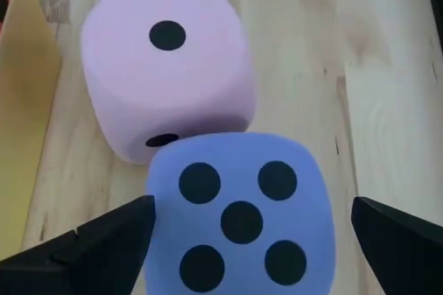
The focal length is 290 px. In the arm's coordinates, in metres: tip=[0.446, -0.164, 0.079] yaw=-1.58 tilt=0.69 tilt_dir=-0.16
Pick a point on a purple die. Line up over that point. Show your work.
Purple die: at (238, 221)
Going straight down, the gripper lands at: (253, 208)
Gap right in the picture ≈ -0.006 m
Gap up in the picture ≈ -0.005 m
Picture right, in the arm's axes = (cos(yaw), sin(yaw)) = (cos(-1.58), sin(-1.58)) = (-0.009, -1.000)
Picture up, in the arm's axes = (-sin(yaw), cos(yaw)) = (1.000, -0.009)
Move = gap right × picture right + gap up × picture up = -0.006 × (-0.009, -1.000) + (-0.005) × (1.000, -0.009) = (-0.005, 0.006) m
New position = tip + move = (0.446, -0.164) + (-0.005, 0.006) = (0.441, -0.158) m
Distance to move = √((-0.005)² + 0.006²) = 0.008 m
Already lined up (within 0.02 m)? 0.008 < 0.02, so yes
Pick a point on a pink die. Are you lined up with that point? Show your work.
Pink die: at (166, 74)
Going straight down, the gripper lands at: (253, 208)
Gap right in the picture ≈ -0.039 m
Gap up in the picture ≈ 0.059 m
Picture right, in the arm's axes = (cos(yaw), sin(yaw)) = (cos(-1.58), sin(-1.58)) = (-0.009, -1.000)
Picture up, in the arm's axes = (-sin(yaw), cos(yaw)) = (1.000, -0.009)
Move = gap right × picture right + gap up × picture up = -0.039 × (-0.009, -1.000) + 0.059 × (1.000, -0.009) = (0.059, 0.038) m
New position = tip + move = (0.446, -0.164) + (0.059, 0.038) = (0.505, -0.126) m
Distance to move = √(0.059² + 0.038²) = 0.070 m
Lined up (within 0.02 m)? 0.070 ≥ 0.02, so no
